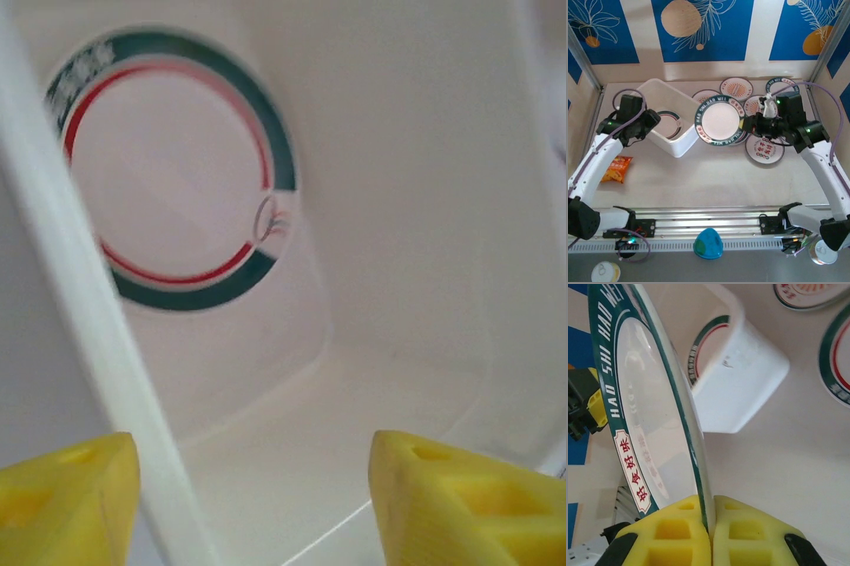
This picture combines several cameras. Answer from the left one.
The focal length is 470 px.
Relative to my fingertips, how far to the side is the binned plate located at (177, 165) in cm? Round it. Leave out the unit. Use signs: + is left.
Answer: 5
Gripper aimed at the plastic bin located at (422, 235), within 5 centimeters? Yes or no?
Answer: No
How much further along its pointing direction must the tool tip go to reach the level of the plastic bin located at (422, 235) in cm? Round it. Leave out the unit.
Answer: 20
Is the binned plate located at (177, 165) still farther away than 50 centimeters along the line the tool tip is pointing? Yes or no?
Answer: No
